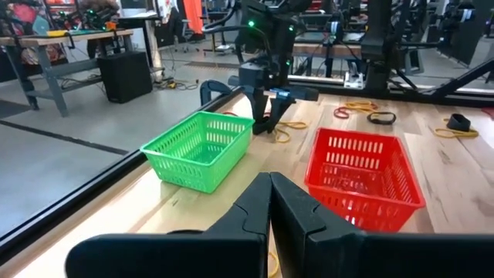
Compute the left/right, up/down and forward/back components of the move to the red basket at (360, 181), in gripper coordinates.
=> 14.9 cm right, then 11.9 cm down, then 21.9 cm forward
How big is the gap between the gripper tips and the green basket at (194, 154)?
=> 33.8 cm
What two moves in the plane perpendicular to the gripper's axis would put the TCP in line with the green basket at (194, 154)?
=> 10.4 cm left, then 11.3 cm down
